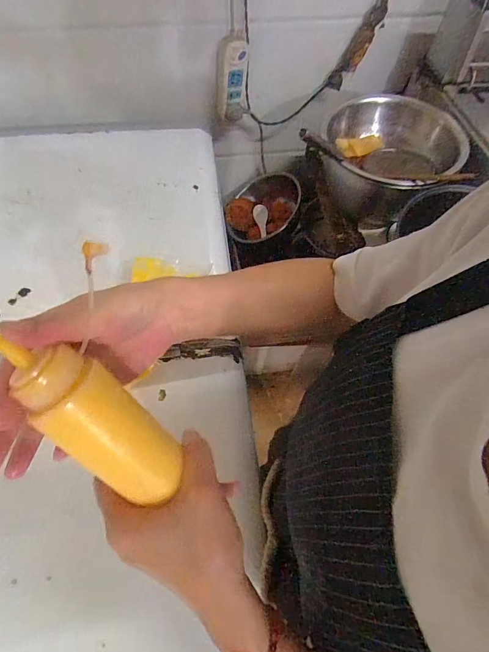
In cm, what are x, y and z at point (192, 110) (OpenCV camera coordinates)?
(-11.8, -49.2, 84.1)

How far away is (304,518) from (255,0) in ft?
2.947

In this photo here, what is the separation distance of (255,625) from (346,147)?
2.341 feet

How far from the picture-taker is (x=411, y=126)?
0.737 metres

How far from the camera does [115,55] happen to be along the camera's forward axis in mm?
788

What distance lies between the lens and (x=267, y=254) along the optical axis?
95.1 centimetres

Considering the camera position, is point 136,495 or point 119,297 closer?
point 136,495

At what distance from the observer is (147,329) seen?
0.880 ft

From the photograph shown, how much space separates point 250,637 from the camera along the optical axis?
0.213 m

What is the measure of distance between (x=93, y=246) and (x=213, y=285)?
12.0 centimetres

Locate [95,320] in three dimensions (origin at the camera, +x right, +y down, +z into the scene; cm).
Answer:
(-9.2, -0.4, 22.8)

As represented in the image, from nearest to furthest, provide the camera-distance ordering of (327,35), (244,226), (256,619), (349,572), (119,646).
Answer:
(256,619), (349,572), (119,646), (327,35), (244,226)

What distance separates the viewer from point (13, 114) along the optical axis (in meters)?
0.879

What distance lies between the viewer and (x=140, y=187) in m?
0.719

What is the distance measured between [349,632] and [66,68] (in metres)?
1.064

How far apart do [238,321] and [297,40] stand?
747 millimetres

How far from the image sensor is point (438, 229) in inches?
10.73

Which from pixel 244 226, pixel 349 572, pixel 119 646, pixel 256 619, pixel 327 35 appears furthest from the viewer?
pixel 244 226

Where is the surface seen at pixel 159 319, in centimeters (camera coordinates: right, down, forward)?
(-6.3, -0.5, 27.3)

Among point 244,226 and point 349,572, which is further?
point 244,226

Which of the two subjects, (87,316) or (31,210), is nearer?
(87,316)

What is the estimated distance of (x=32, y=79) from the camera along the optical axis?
2.698 feet

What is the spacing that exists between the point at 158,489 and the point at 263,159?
97.3cm
